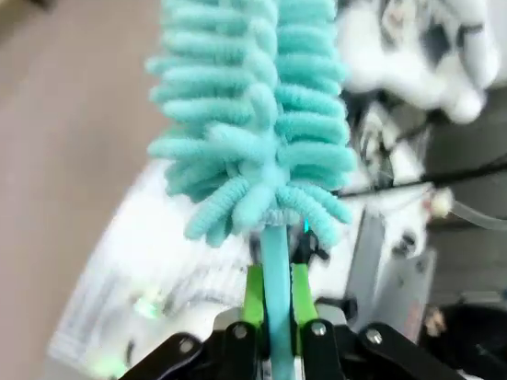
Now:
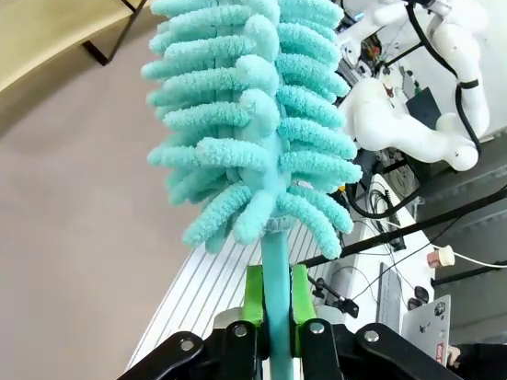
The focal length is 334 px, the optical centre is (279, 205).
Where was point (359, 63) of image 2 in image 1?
out of view
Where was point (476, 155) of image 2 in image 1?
[479, 108]
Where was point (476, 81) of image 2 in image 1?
[481, 25]
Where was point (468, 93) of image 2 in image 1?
[472, 39]
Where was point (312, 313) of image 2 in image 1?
on the gripper
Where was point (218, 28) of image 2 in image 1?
moved
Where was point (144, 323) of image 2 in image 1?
[82, 281]
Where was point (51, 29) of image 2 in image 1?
out of view
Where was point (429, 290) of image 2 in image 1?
[416, 239]
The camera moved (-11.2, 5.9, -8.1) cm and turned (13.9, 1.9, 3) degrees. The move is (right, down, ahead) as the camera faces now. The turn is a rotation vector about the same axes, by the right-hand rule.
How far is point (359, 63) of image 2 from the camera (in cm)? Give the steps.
In image 1: out of view, so can't triangulate
Estimated depth ~ 201.2 cm
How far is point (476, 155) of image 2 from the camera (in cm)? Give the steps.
In image 1: (479, 108)
Lens distortion: too large to triangulate
Estimated depth ~ 92.1 cm
